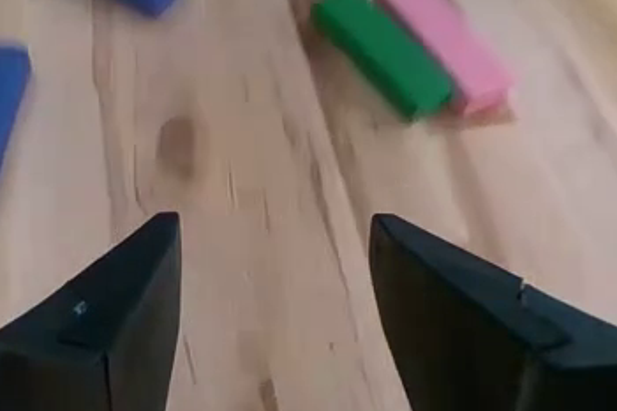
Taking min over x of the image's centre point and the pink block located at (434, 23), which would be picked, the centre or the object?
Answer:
the centre
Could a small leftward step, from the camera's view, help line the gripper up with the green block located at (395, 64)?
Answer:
no
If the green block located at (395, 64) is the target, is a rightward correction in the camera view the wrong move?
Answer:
no
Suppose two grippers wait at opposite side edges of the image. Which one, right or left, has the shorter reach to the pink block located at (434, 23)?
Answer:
right
